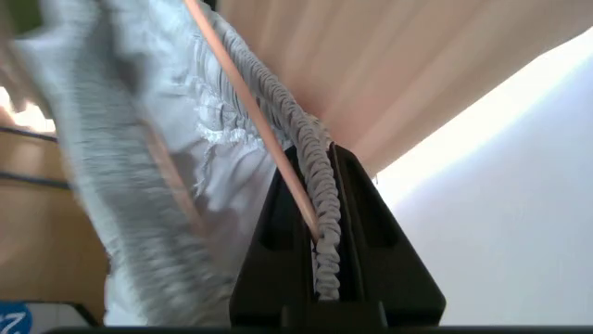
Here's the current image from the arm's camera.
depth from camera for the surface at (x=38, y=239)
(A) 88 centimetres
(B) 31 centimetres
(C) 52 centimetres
A
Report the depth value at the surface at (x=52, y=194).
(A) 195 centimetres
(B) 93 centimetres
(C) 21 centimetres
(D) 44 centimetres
B
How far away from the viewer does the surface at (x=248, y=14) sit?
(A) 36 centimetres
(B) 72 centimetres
B
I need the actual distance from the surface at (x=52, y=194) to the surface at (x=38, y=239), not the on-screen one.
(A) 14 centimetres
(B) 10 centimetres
A
